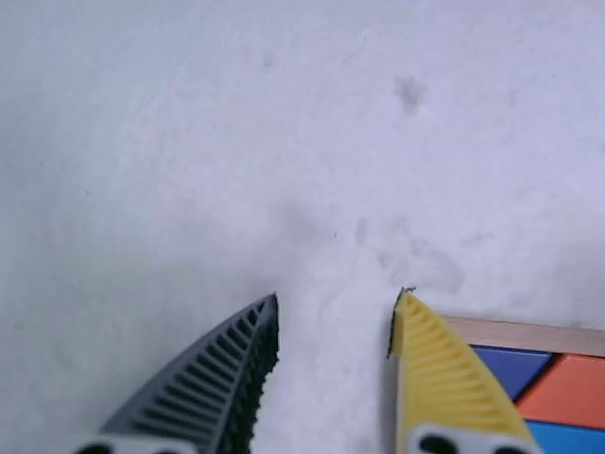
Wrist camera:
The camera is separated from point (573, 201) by 17.4 centimetres.
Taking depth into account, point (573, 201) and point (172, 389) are 16.8 centimetres apart.
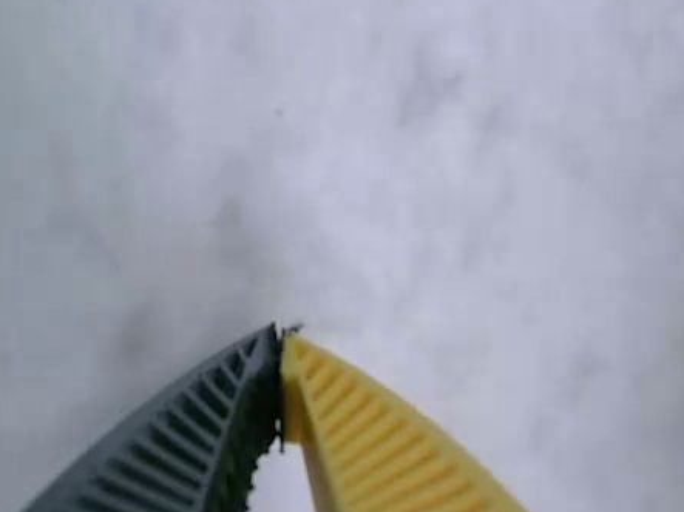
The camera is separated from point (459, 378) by 13.3 centimetres.
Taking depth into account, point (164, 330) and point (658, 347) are 9.1 centimetres apart.
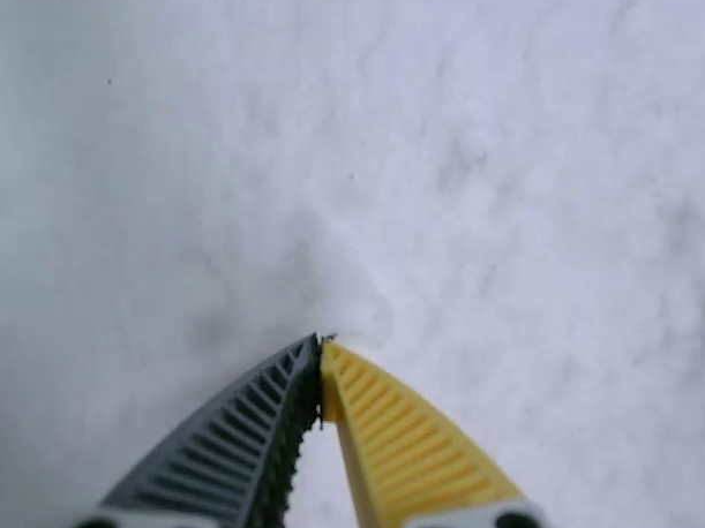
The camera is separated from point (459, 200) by 13.0 centimetres.
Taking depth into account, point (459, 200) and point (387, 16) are 4.8 centimetres apart.
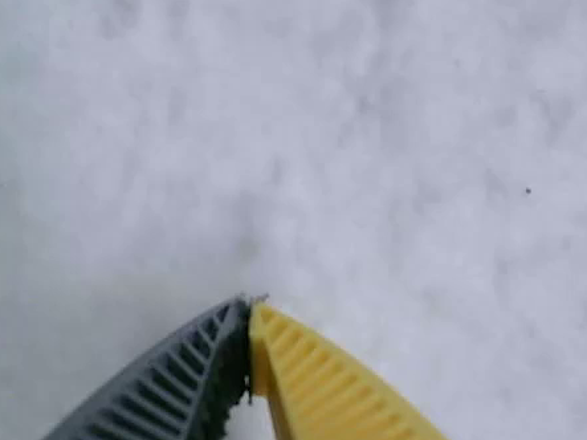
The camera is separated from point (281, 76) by 13.7 centimetres.
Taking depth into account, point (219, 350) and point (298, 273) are 3.1 centimetres apart.
